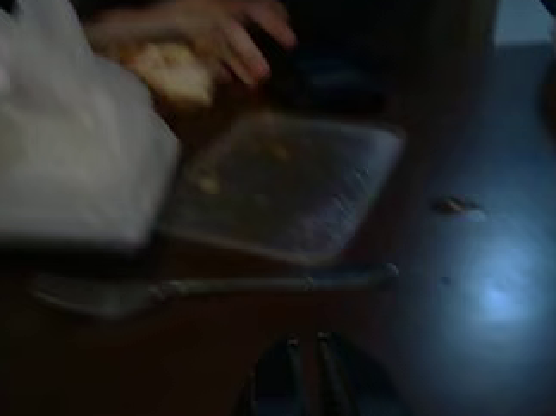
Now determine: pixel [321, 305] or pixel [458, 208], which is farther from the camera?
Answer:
Pixel [458, 208]
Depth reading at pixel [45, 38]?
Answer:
Approximately 37.4 centimeters
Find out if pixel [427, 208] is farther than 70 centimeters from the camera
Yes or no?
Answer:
No
